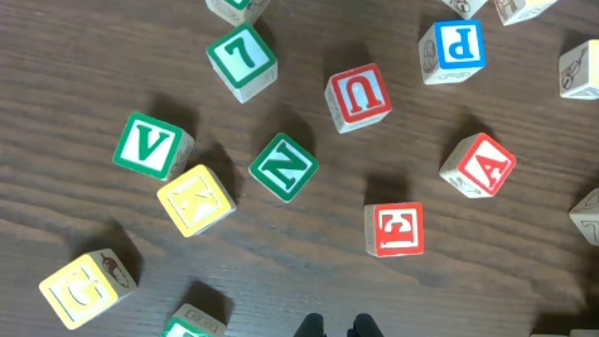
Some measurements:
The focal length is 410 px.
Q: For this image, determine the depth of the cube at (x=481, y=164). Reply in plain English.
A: I'd say 23.8 cm.
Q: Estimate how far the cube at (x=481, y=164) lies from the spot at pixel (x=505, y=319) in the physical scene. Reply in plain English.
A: approx 11.0 cm
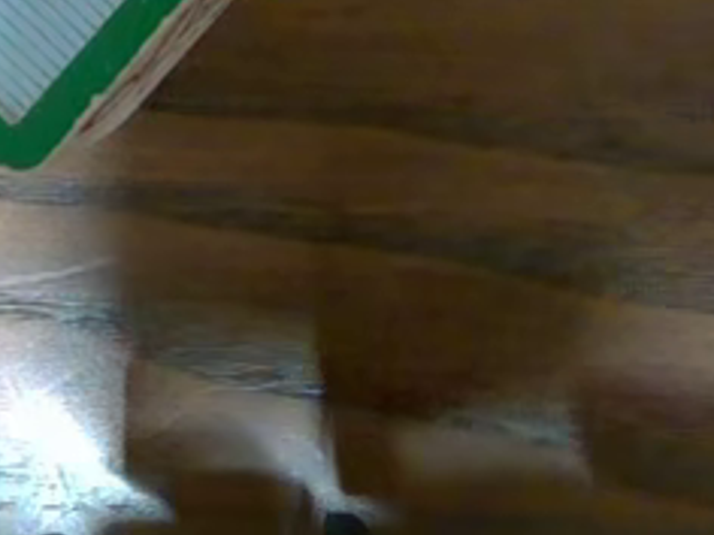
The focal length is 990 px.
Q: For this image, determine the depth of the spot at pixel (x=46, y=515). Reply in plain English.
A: I'd say 11.0 cm.
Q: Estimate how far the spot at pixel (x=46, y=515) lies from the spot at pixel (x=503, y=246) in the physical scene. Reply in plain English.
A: approx 5.9 cm
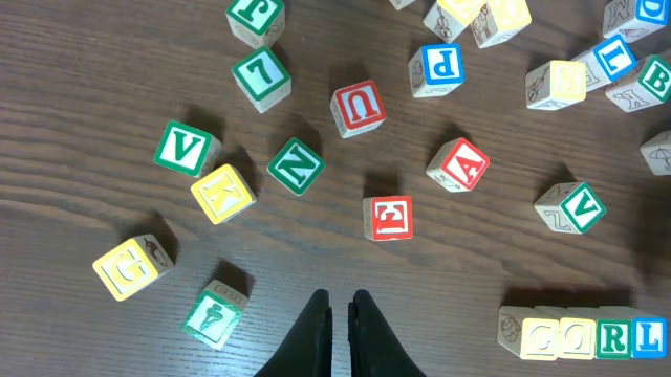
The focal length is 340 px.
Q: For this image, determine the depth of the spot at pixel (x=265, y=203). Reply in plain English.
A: I'd say 25.6 cm.
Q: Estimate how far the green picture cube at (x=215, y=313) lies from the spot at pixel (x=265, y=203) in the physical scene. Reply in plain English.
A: approx 8.3 cm
